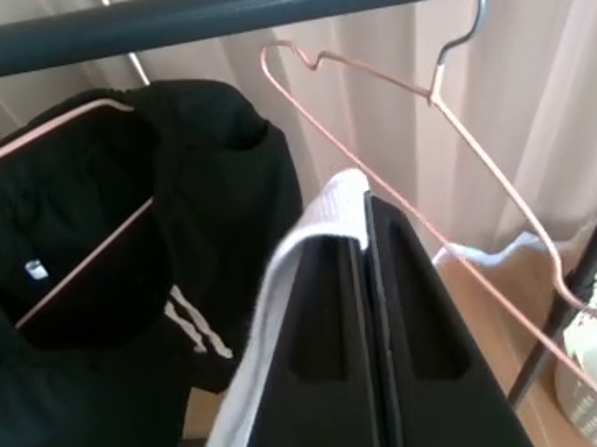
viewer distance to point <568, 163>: 117.8 cm.
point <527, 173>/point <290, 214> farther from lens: Point <527, 173>.
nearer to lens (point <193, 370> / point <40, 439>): Point <40, 439>.
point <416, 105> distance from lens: 92.2 cm.
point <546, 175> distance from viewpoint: 122.0 cm.
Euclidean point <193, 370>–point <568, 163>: 95.9 cm.
